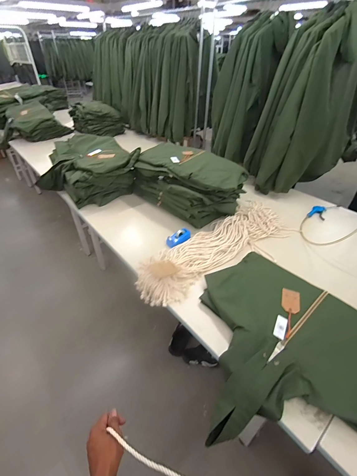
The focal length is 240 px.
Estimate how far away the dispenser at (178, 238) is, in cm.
116.0
